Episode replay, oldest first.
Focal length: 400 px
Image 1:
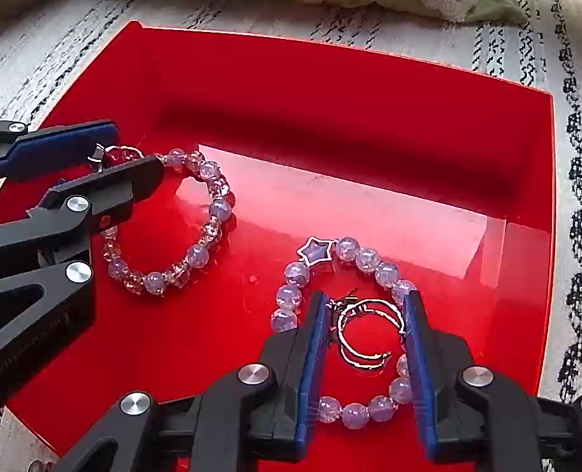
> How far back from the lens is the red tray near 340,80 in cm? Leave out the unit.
15.4
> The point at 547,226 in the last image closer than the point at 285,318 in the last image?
yes
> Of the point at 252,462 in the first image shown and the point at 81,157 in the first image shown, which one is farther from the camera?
point at 81,157 in the first image shown
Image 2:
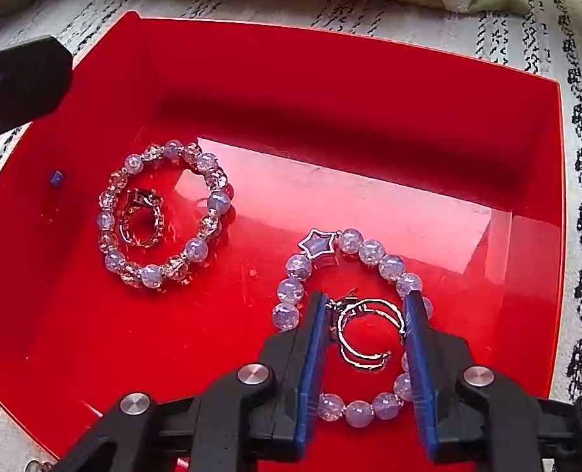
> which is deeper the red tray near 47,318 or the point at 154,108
point at 154,108
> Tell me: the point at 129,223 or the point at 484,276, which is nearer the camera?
point at 484,276
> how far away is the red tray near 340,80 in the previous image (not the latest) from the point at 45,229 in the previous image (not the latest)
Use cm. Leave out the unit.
12.5
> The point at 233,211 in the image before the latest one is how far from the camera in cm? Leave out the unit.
17.7
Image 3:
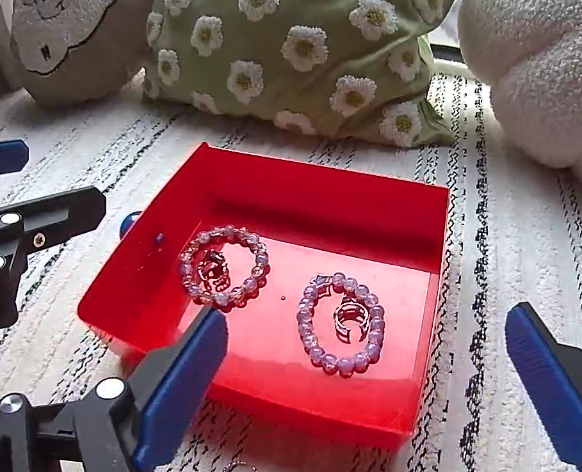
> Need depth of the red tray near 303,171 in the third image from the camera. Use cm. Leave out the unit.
29.6
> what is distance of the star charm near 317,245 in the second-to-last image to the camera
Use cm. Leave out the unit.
15.1
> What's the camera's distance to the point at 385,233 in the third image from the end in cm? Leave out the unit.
16.1
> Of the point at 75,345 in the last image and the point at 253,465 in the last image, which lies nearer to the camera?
point at 253,465 in the last image
